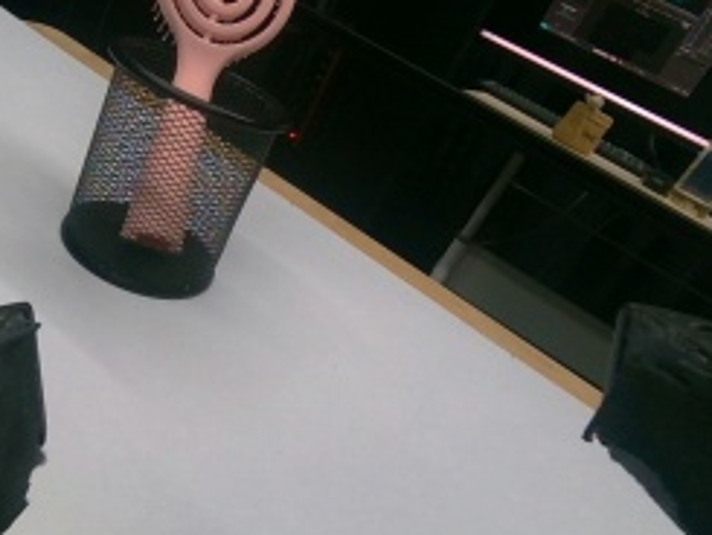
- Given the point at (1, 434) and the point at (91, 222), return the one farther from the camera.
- The point at (91, 222)
